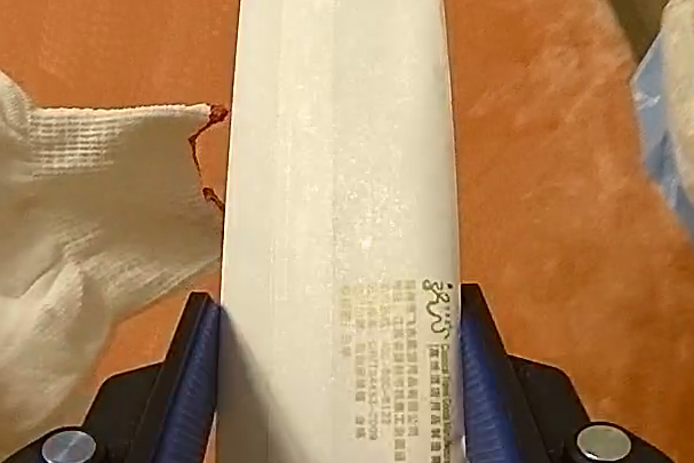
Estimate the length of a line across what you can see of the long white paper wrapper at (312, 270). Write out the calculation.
Physical size ≈ 4.1 cm
Endpoints: (221, 272), (459, 269)
Size in pixels = √((459 − 221)² + (272 − 269)²) = 238 px
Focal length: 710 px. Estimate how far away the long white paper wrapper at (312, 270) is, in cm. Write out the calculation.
Distance = focal length × physical size ÷ size in pixels = 710 × 4.1 ÷ 238 = 12.2 cm
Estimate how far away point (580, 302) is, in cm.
27.8
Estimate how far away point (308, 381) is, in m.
0.111
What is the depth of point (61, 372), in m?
0.150
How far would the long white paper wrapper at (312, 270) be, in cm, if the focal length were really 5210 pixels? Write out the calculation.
Distance = focal length × physical size ÷ size in pixels = 5210 × 4.1 ÷ 238 = 89.8 cm
